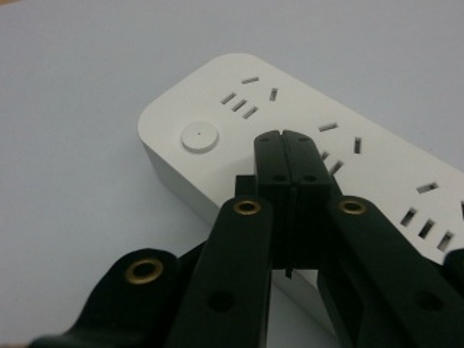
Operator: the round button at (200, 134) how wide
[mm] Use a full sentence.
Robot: A grasp on the round button at (200, 134) requires a jaw opening of about 14 mm.
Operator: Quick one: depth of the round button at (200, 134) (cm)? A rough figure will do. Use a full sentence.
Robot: The round button at (200, 134) is at a depth of 12 cm.
